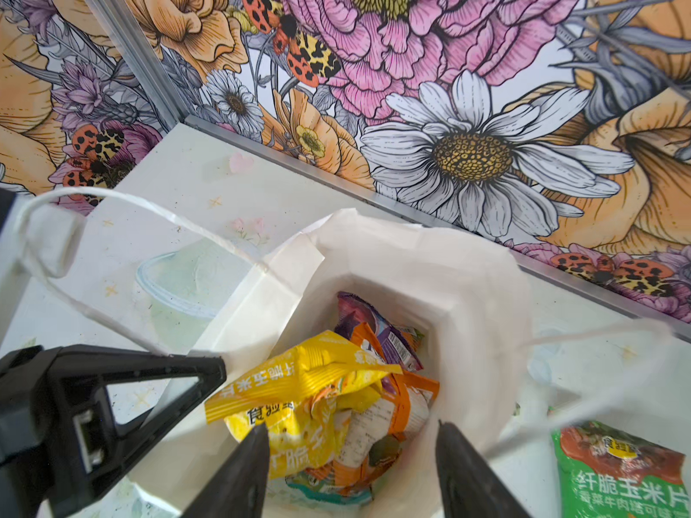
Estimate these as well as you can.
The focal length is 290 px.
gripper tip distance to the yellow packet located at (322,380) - 10 cm.
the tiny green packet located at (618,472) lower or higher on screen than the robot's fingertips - Lower.
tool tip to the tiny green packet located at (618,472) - 39 cm.
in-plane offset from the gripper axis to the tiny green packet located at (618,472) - Right: 29 cm; down: 23 cm.
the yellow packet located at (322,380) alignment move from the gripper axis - Left: 2 cm; down: 6 cm.
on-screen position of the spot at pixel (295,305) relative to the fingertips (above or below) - Above.
